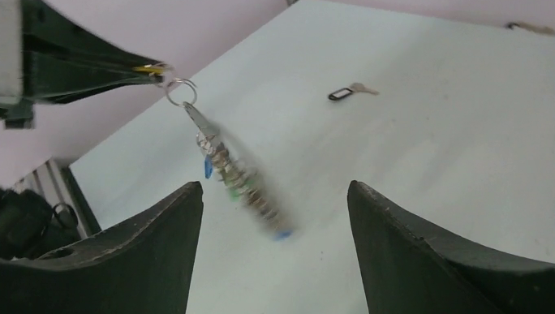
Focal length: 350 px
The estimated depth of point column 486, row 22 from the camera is 61.3 cm.
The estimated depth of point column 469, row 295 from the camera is 5.8 cm.
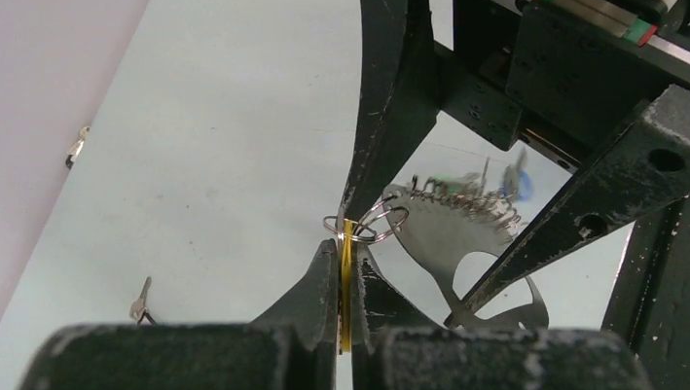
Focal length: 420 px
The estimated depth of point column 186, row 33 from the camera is 61.0 cm.
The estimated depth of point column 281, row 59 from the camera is 52.8 cm.
